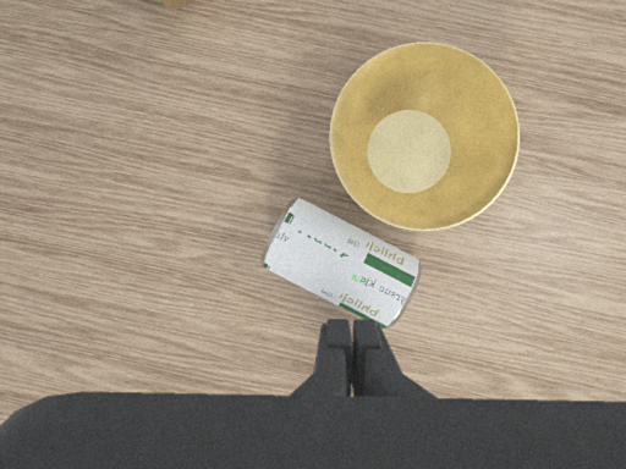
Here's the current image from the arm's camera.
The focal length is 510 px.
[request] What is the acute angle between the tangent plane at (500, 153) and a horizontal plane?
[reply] 72°.
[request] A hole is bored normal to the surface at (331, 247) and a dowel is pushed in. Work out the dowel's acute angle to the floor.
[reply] 74°.
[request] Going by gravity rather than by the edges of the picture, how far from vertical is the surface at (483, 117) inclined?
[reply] 28°.
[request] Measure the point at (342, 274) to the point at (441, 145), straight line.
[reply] 15.8 cm.
